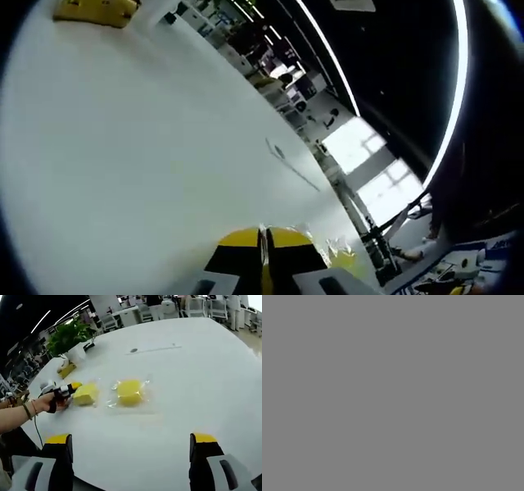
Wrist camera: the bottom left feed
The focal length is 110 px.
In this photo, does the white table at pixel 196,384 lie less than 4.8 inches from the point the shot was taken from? Nope
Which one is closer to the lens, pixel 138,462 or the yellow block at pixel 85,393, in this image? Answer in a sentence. The nearer to the camera, of pixel 138,462 and the yellow block at pixel 85,393, is pixel 138,462.
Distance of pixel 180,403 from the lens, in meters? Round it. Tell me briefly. The distance between the lens and pixel 180,403 is 0.28 meters.
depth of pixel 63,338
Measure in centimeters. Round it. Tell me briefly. Pixel 63,338 sits 54 centimeters from the camera.
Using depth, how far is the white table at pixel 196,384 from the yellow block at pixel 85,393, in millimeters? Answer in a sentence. The Euclidean distance from the white table at pixel 196,384 to the yellow block at pixel 85,393 measures 382 millimeters.
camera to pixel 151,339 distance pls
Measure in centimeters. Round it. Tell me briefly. Pixel 151,339 is at a depth of 59 centimeters.
